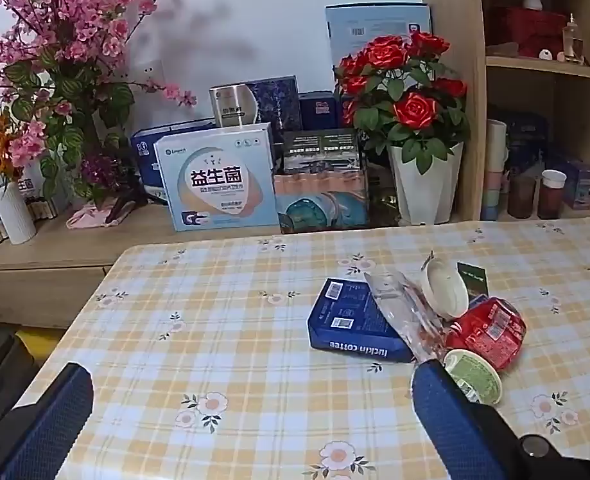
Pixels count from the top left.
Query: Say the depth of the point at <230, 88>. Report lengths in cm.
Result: 91.0
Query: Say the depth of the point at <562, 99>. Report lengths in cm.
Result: 92.6
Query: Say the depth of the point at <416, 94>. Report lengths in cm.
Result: 69.8
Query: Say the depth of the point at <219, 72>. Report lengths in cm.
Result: 105.6
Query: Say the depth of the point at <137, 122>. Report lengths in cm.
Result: 113.6
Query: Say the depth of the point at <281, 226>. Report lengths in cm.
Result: 88.2
